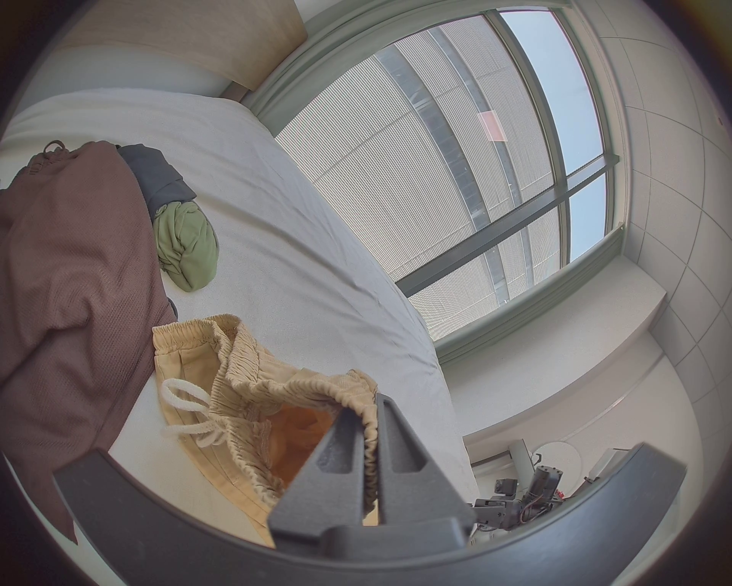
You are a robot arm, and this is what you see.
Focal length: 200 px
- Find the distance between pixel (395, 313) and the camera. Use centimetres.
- That's 98.1 cm.
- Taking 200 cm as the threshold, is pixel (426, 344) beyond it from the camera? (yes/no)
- no
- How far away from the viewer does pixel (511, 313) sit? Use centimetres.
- Roughly 161.2 cm.
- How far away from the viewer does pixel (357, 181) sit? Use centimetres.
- The camera is 111.8 cm from pixel (357, 181).
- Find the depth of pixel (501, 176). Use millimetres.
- That's 1104 mm.
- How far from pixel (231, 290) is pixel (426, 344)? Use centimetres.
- Approximately 122.1 cm.
